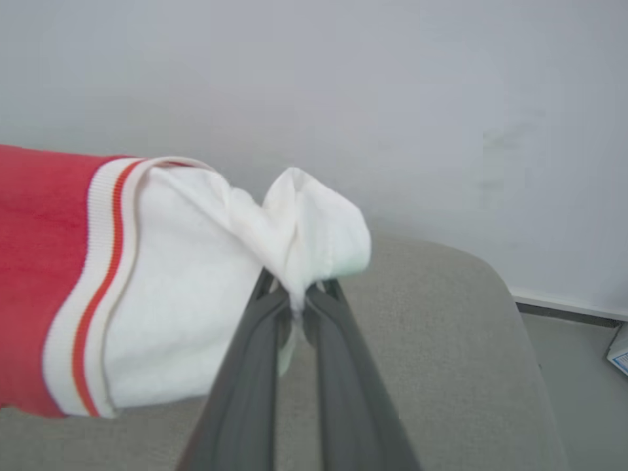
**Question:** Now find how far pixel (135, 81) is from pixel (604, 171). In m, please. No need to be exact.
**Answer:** 0.85 m.

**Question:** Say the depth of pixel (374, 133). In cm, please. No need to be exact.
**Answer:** 57 cm.

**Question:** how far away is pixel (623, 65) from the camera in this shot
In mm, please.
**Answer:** 452 mm.

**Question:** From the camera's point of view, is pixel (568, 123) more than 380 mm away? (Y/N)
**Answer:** Y.

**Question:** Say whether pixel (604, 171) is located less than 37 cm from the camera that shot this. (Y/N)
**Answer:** N.

